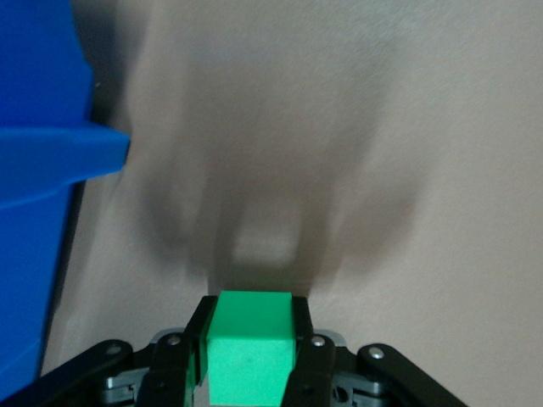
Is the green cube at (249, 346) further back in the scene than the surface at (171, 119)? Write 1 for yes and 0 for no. 0
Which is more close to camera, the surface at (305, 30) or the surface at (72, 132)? surface at (72, 132)
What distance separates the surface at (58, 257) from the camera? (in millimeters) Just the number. 174
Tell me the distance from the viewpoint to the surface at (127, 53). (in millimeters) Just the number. 145
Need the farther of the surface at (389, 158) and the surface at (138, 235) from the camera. surface at (138, 235)
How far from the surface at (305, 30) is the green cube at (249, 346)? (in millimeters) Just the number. 127
